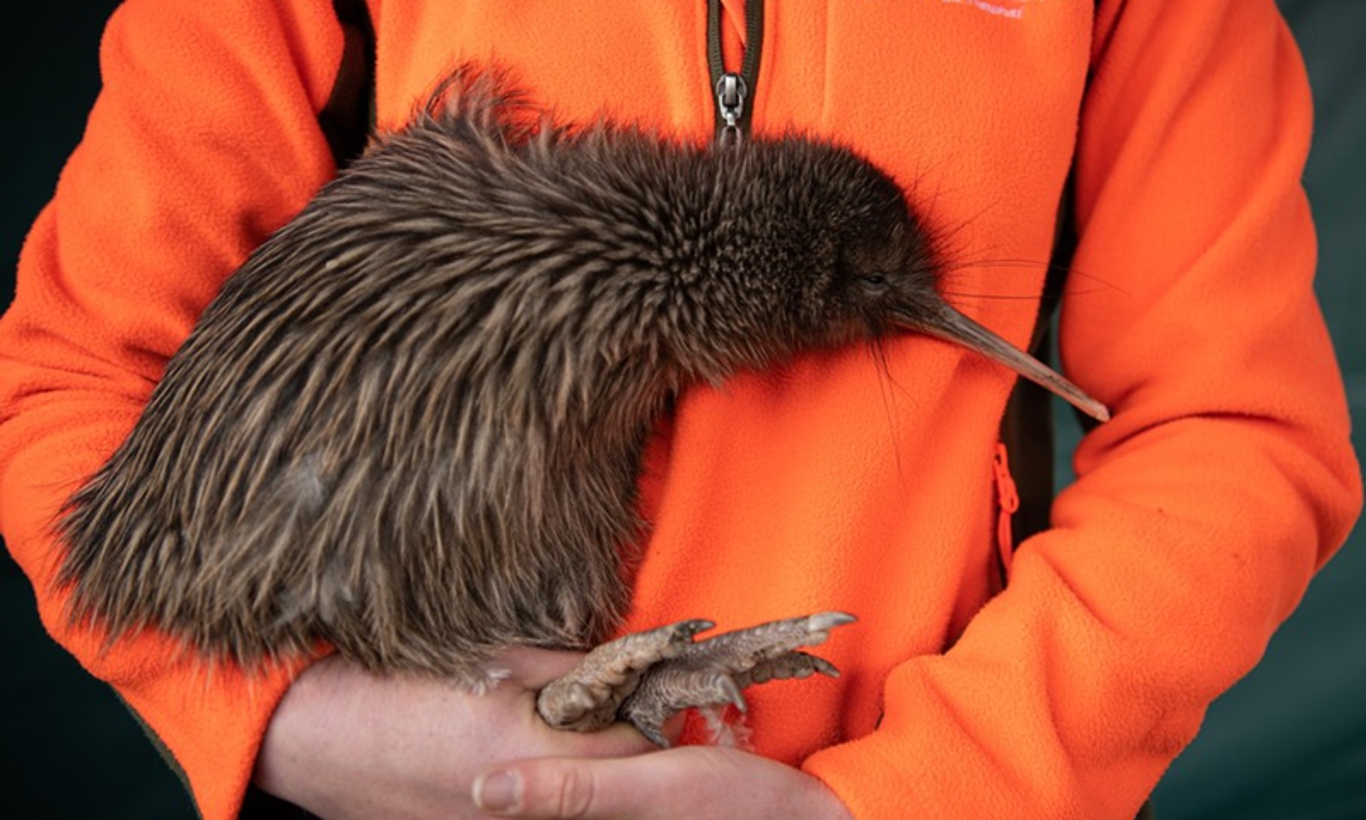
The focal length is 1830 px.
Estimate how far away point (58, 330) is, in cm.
77.6
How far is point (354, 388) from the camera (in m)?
0.707
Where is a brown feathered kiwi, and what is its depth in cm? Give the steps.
Position in the image: (477, 380)
Endpoints: (74, 598), (880, 175)
Size in pixels = √((880 − 74)² + (598 − 175)²) = 910 px
Real size ≈ 36.0 cm
Depth = focal length × real size ÷ size in pixels = 1830 × 36.0 ÷ 910 = 72.4 cm
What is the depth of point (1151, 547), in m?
0.746
